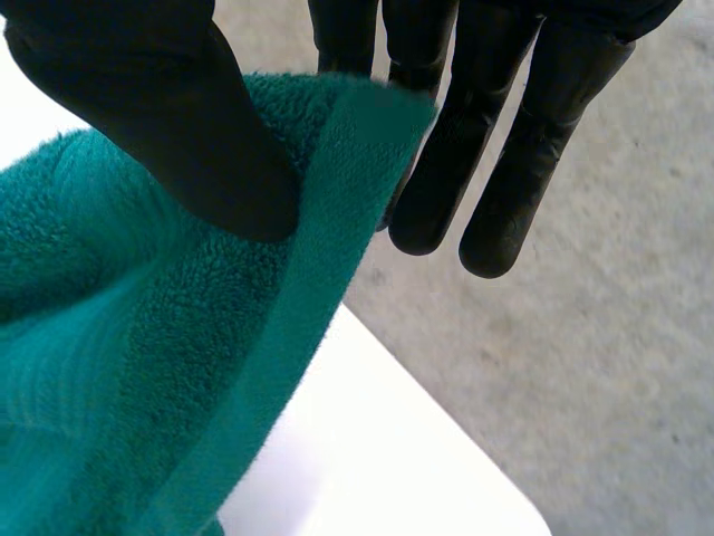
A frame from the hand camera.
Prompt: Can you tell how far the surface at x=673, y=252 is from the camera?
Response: ~54.0cm

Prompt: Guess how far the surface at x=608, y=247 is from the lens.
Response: ~56.7cm

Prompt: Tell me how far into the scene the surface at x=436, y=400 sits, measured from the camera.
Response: ~67.8cm

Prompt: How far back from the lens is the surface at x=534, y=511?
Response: ~62.2cm

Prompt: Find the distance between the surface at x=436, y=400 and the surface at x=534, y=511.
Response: ~20.2cm

